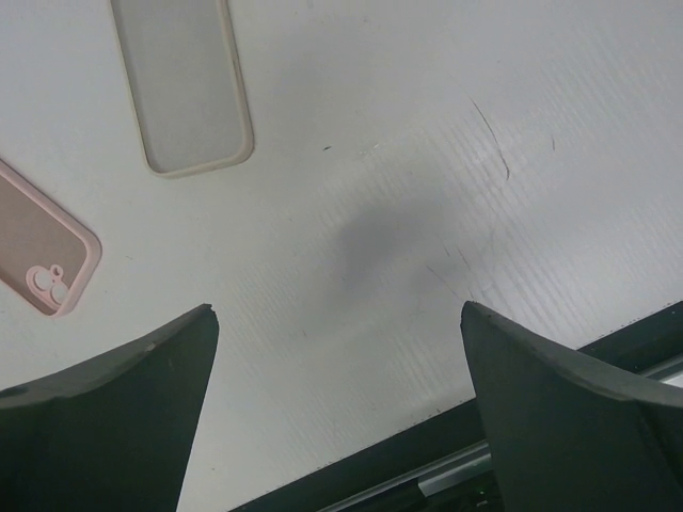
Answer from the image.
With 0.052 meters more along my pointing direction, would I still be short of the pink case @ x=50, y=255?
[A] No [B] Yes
B
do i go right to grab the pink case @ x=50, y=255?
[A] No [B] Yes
A
